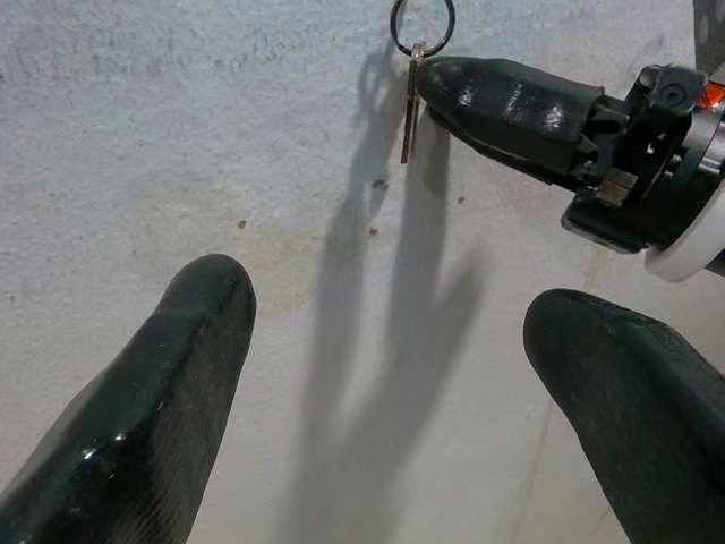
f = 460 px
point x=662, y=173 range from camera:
148 millimetres
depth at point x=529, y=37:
205 millimetres
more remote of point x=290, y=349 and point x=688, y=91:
Point x=290, y=349
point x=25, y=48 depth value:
140 millimetres
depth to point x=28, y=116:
148 millimetres
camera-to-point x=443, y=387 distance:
320 millimetres
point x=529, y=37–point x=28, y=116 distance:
200 millimetres
